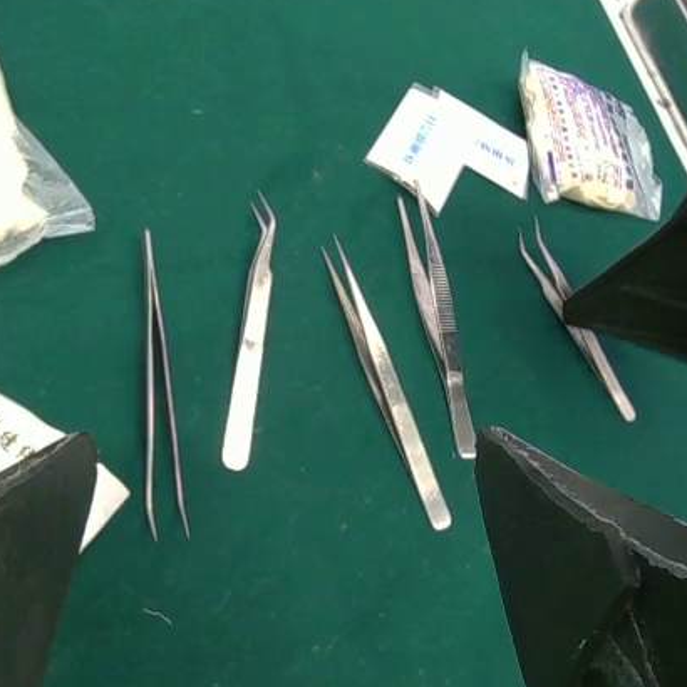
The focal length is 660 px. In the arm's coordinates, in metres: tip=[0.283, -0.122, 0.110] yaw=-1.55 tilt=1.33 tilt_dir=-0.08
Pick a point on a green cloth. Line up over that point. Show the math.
Green cloth: at (198, 67)
Spot straight below the gripper: (189, 517)
Error right in the picture ~ -0.016 m
Error up in the picture ~ 0.210 m
Picture right, in the arm's axes = (cos(yaw), sin(yaw)) = (cos(-1.55), sin(-1.55)) = (0.021, -1.000)
Picture up, in the arm's axes = (-sin(yaw), cos(yaw)) = (1.000, 0.021)
Move = error right * picture right + error up * picture up = -0.016 * (0.021, -1.000) + 0.210 * (1.000, 0.021) = (0.210, 0.020) m
Target = tip + move = (0.283, -0.122) + (0.210, 0.020) = (0.493, -0.102) m
Distance to move = sqrt(0.210**2 + 0.020**2) = 0.211 m
Lined up before the move (within 0.02 m)? 0.211 >= 0.02, so no
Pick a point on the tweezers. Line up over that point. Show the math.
Tweezers: at (381, 372)
Spot straight below the gripper: (189, 517)
Error right in the picture ~ 0.077 m
Error up in the picture ~ 0.066 m
Picture right, in the arm's axes = (cos(yaw), sin(yaw)) = (cos(-1.55), sin(-1.55)) = (0.021, -1.000)
Picture up, in the arm's axes = (-sin(yaw), cos(yaw)) = (1.000, 0.021)
Move = error right * picture right + error up * picture up = 0.077 * (0.021, -1.000) + 0.066 * (1.000, 0.021) = (0.068, -0.076) m
Target = tip + move = (0.283, -0.122) + (0.068, -0.076) = (0.351, -0.198) m
Distance to move = sqrt(0.068**2 + (-0.076)**2) = 0.102 m
Lined up before the move (within 0.02 m)? 0.102 >= 0.02, so no
